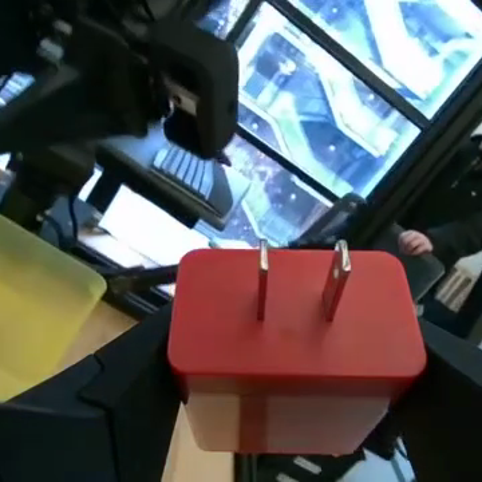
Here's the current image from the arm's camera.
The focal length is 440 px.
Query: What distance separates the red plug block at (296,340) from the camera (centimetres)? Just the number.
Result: 7.9
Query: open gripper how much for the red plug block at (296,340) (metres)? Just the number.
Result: 0.046
